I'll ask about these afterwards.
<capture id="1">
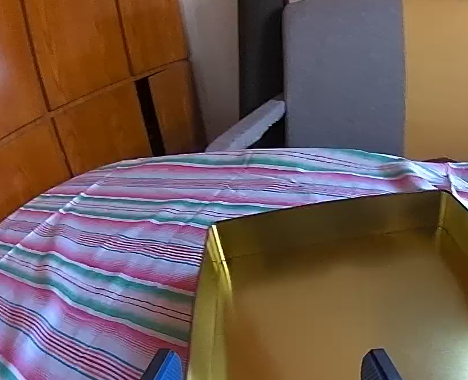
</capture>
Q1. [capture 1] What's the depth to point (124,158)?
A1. 1170 millimeters

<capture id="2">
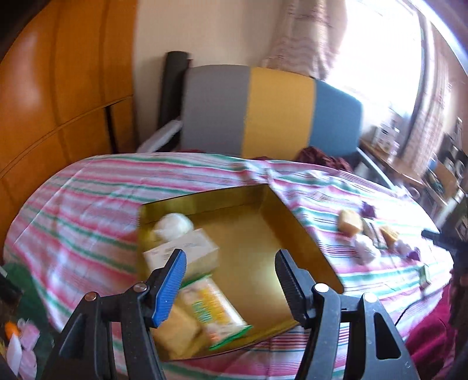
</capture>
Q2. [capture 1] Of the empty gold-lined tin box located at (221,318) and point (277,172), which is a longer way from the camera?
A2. point (277,172)

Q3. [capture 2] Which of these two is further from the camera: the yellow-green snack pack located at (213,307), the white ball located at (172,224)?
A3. the white ball

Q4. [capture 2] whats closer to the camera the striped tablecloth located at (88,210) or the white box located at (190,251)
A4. the white box

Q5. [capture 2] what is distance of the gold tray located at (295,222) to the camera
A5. 312 millimeters

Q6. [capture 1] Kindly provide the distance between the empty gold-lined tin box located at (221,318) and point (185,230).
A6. 182 millimeters

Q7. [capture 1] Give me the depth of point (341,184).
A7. 504 millimeters

